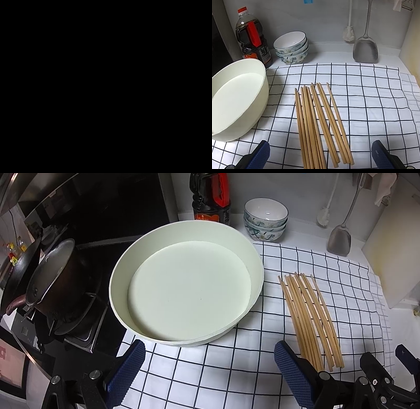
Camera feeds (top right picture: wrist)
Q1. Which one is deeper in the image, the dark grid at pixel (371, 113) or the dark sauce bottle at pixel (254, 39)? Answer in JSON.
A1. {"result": "dark sauce bottle"}

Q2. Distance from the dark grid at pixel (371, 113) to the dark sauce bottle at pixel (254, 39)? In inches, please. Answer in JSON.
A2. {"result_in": 16.9}

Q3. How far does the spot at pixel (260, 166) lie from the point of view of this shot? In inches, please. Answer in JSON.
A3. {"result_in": 3.1}

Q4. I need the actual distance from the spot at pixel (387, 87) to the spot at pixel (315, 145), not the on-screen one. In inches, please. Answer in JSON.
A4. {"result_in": 11.1}

